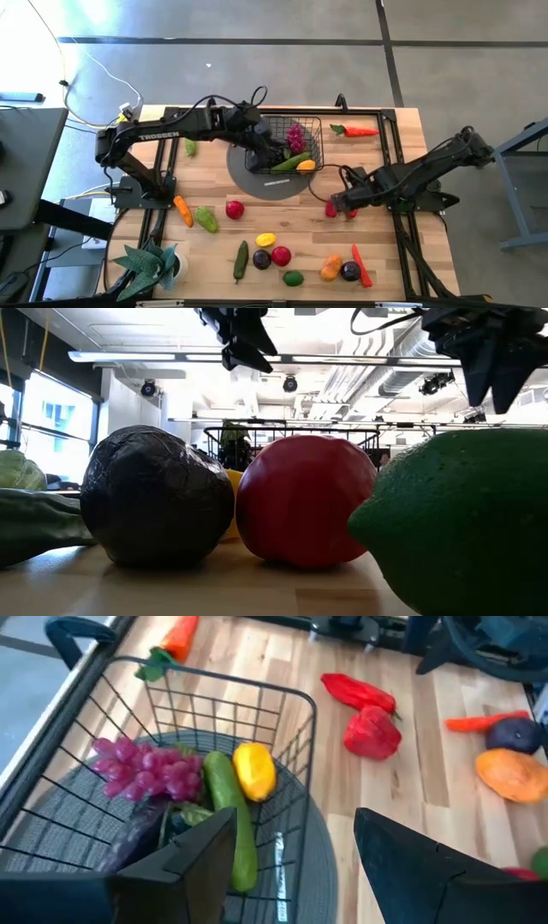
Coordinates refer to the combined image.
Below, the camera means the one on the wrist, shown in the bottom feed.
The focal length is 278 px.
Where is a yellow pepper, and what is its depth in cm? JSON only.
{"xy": [255, 770], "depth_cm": 32.3}
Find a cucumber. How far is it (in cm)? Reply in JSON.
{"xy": [244, 847], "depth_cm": 29.3}
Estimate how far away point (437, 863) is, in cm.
6.3
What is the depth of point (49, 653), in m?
1.44
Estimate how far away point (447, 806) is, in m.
0.39
